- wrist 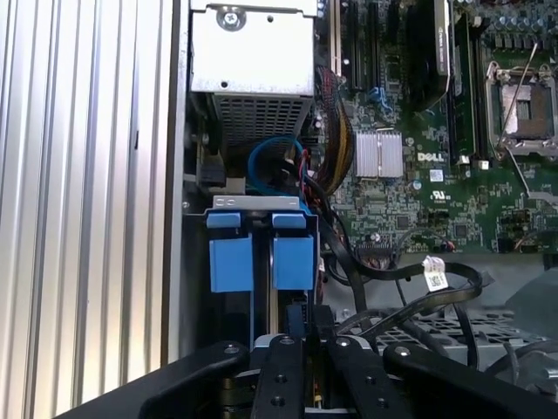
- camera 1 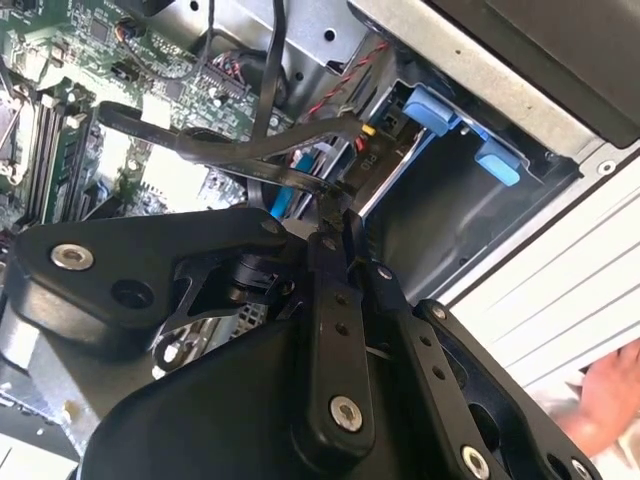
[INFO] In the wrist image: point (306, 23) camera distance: 178 mm
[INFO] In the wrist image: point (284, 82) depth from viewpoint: 174 mm
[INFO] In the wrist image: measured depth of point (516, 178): 336 mm
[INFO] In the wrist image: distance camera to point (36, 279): 312 mm
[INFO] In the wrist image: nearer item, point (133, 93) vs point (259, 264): Point (259, 264)
